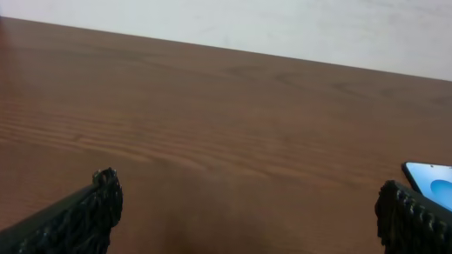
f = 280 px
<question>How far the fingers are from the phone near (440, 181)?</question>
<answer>13.4 inches.</answer>
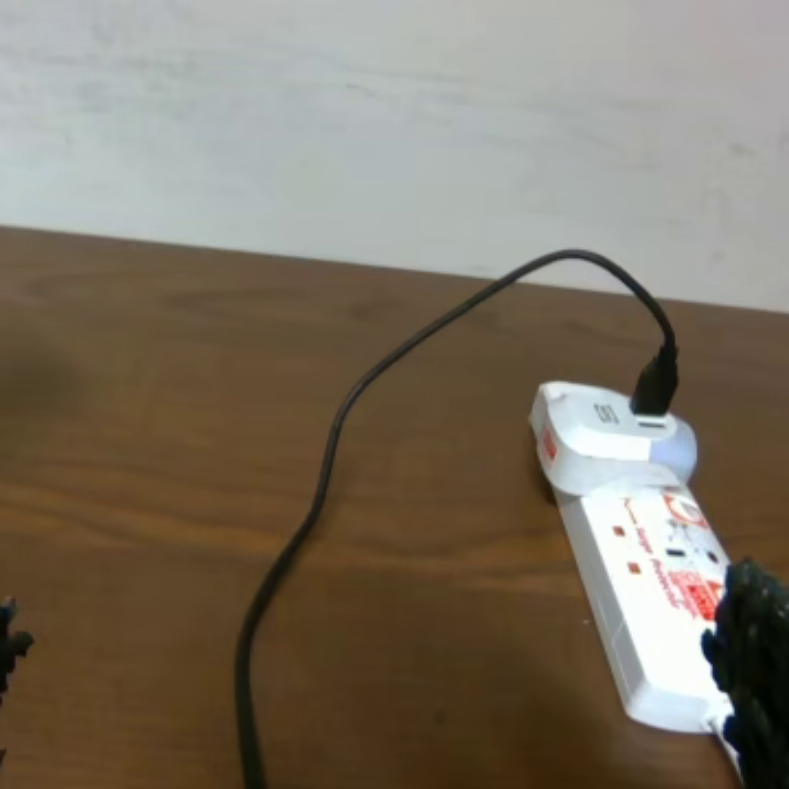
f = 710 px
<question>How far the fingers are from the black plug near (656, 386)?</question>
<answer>12.8 inches.</answer>
